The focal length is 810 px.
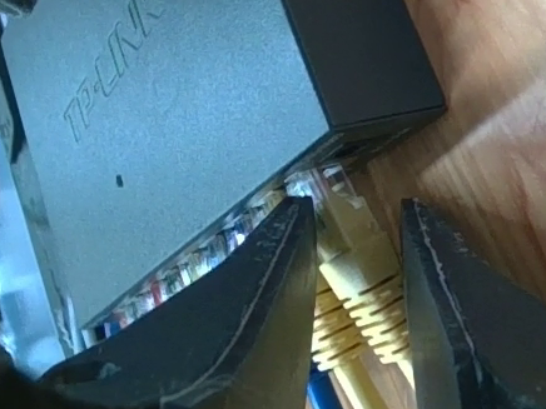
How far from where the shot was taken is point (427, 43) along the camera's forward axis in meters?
0.137

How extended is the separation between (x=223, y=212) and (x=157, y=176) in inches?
1.18

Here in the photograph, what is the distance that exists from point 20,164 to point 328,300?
18.15 inches

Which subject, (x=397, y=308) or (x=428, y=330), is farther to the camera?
(x=397, y=308)

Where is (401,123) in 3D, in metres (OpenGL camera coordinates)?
(0.022, 0.014, -0.136)

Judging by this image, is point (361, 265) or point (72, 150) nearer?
point (361, 265)

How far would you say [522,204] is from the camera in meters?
0.125

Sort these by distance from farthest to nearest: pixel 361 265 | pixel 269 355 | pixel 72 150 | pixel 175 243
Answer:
pixel 72 150
pixel 175 243
pixel 361 265
pixel 269 355

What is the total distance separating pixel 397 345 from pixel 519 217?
0.036 meters

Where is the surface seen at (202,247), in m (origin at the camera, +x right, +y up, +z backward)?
(-0.015, -0.009, -0.183)

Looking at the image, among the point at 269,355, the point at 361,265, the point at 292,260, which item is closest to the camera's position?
the point at 269,355

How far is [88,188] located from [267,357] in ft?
0.491

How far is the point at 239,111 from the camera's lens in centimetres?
14.8

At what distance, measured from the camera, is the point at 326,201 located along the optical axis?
0.149 m

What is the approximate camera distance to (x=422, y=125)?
5.54 inches

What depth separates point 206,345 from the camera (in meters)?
0.083

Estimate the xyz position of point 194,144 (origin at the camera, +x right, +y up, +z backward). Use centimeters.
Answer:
(-1.5, 1.2, -16.6)

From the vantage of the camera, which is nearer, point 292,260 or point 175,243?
point 292,260

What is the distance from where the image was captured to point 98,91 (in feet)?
0.680

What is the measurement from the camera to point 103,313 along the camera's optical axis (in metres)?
0.241

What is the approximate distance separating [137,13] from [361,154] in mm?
64

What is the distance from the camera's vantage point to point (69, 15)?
0.707 feet

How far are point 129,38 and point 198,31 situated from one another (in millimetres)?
34
